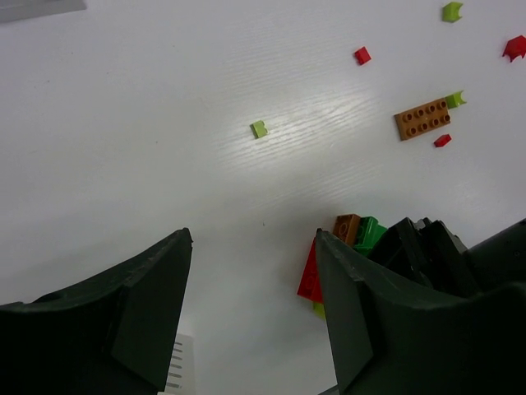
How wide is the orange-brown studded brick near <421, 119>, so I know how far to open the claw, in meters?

0.030 meters

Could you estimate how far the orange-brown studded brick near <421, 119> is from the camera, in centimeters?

36.6 centimeters

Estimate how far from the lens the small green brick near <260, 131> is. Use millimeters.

326 millimeters

